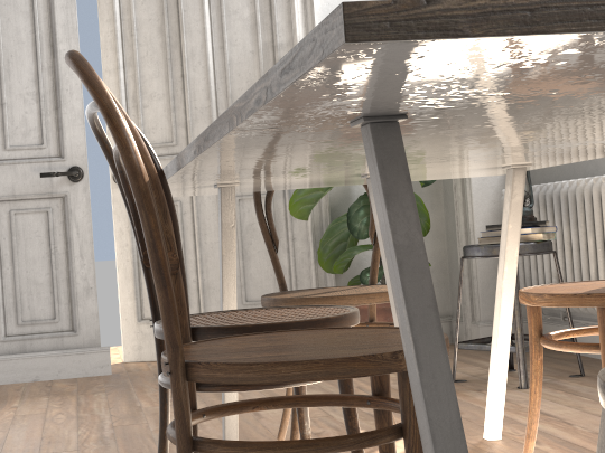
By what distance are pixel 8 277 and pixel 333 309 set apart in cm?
293

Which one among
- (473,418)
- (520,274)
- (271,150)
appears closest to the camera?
(271,150)

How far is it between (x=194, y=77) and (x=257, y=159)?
3519 millimetres

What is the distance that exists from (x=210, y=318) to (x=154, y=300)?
5.1 inches

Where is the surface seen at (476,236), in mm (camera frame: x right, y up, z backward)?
(824, -48, -4821)

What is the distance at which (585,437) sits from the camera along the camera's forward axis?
280 cm

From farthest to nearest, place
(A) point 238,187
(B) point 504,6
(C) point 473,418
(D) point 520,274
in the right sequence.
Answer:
(D) point 520,274, (C) point 473,418, (A) point 238,187, (B) point 504,6

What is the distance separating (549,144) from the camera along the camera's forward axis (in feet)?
6.27

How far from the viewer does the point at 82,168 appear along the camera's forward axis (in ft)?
15.7

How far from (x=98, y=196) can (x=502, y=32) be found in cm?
4565

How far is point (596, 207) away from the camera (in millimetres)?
3902

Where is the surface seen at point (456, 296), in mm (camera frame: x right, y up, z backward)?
(772, -356, -5098)

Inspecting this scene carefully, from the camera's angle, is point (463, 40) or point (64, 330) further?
point (64, 330)

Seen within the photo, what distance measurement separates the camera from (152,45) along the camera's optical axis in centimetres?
518

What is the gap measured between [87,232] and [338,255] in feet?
4.04

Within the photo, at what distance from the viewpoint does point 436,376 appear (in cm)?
108

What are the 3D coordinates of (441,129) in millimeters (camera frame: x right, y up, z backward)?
(195, 137, -1418)

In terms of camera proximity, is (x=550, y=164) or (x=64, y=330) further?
(x=64, y=330)

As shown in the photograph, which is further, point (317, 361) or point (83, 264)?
point (83, 264)

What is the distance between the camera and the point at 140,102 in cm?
519

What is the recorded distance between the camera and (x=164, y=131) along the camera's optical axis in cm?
518

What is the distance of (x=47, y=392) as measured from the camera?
14.1ft

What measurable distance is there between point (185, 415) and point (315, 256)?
3.64 m
